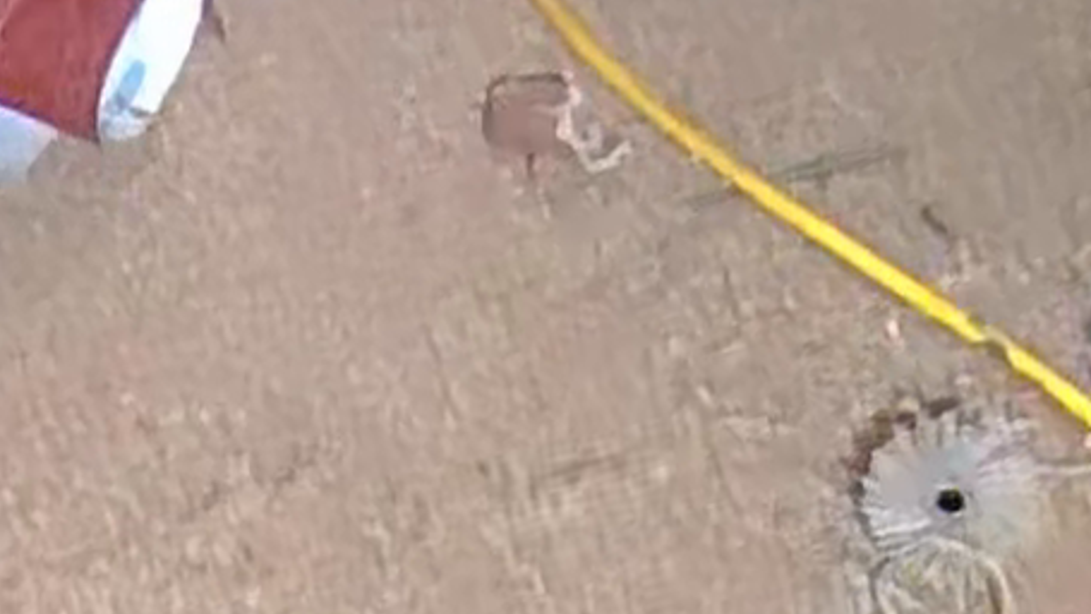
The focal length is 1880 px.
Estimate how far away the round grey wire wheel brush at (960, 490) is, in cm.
53.9
